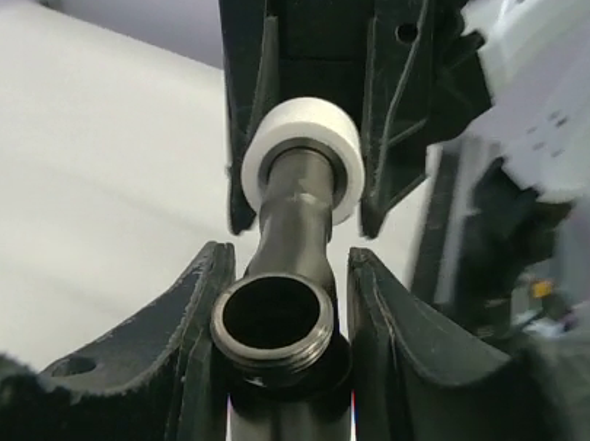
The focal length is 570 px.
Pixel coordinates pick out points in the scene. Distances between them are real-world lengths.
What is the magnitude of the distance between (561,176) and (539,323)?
17.9 centimetres

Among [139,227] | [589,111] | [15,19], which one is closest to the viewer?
[589,111]

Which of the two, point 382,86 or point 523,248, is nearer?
point 382,86

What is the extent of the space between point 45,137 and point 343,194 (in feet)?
1.924

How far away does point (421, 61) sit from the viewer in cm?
23.0

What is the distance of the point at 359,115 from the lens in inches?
9.79

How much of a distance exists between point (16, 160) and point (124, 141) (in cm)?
12.1

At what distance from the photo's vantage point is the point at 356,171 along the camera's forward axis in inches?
6.70

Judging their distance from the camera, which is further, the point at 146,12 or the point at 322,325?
the point at 146,12

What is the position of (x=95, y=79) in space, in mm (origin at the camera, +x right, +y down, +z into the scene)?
(-272, -193, 771)

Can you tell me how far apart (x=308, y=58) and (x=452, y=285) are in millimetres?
433

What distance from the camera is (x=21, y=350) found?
1.525ft

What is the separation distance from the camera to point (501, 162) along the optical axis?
0.546 meters

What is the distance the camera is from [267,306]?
106 millimetres

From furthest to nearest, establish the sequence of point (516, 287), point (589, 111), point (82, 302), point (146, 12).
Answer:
point (146, 12), point (516, 287), point (82, 302), point (589, 111)

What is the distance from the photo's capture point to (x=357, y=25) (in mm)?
237

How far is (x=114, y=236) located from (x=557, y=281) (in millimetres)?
496

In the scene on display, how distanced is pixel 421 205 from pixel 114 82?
445 millimetres

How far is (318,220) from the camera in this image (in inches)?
5.57

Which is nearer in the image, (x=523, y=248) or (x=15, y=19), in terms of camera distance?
(x=523, y=248)

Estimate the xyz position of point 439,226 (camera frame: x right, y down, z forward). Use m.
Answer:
(0.177, 0.007, 0.699)

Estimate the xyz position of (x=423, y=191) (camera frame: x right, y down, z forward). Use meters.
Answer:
(0.168, -0.039, 0.747)

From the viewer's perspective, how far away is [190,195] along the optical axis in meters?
0.640
